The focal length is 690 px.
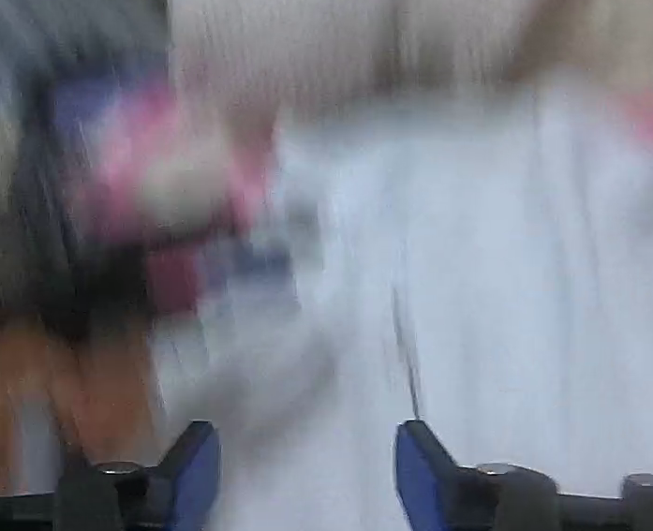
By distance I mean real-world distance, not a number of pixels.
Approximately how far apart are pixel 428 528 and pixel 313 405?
280mm

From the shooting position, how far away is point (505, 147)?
421 millimetres

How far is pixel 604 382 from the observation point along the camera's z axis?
280 millimetres

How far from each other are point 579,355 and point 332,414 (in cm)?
13.3

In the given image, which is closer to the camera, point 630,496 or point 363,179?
point 630,496

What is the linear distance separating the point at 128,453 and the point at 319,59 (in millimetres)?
295

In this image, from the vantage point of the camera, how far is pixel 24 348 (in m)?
0.282

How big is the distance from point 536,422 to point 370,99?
277 mm

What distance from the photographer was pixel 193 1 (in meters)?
0.522

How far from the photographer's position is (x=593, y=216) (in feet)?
1.109

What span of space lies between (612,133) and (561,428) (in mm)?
179

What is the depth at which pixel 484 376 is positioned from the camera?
0.321 meters

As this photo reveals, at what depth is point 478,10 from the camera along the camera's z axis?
41.4 centimetres

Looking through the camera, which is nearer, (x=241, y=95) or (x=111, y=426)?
(x=111, y=426)

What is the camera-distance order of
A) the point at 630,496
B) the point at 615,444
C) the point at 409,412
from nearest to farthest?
the point at 630,496 → the point at 615,444 → the point at 409,412

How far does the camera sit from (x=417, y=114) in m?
0.483

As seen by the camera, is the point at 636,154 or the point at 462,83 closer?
the point at 636,154

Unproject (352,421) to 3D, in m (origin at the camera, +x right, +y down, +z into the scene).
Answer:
(0.014, 0.080, 0.352)

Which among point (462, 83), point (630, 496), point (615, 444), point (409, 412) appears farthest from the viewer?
point (462, 83)

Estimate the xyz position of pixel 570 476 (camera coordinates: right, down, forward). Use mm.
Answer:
(98, 84, 260)

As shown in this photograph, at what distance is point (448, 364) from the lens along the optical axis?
1.115 ft

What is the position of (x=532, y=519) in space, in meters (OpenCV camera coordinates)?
(0.026, 0.032, 0.081)

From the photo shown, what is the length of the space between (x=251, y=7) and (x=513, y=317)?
0.976ft
